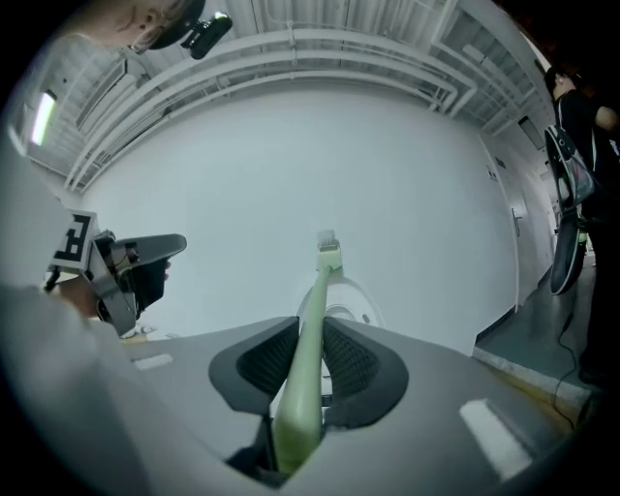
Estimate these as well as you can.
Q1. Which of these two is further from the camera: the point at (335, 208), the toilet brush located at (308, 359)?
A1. the point at (335, 208)

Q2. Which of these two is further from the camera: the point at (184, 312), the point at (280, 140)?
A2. the point at (280, 140)

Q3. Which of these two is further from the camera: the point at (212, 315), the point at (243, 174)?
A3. the point at (243, 174)

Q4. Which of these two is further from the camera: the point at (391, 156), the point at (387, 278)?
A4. the point at (391, 156)

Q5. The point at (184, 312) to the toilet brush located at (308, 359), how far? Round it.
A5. 96 cm

